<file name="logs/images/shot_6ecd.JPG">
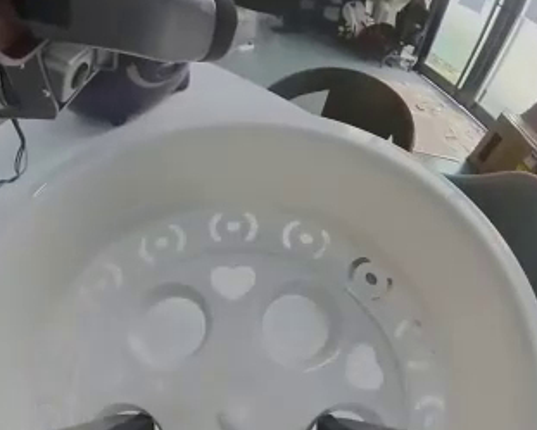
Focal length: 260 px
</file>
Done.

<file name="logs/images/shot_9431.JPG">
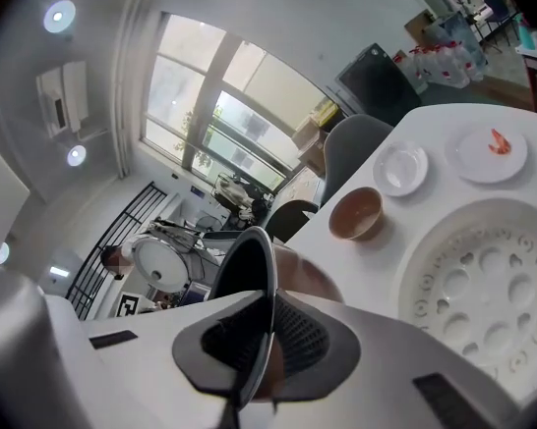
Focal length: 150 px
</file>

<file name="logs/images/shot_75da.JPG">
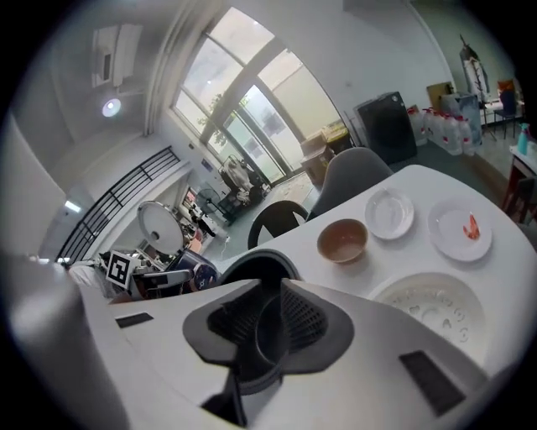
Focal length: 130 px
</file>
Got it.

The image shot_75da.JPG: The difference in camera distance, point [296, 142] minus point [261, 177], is -0.89 meters.
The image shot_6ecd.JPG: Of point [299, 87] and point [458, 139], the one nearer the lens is point [299, 87].
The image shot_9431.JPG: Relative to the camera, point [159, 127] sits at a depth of 3.45 meters.
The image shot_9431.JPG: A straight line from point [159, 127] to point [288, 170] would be 3.94 meters long.
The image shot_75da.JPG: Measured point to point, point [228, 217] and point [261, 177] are 2.30 meters apart.
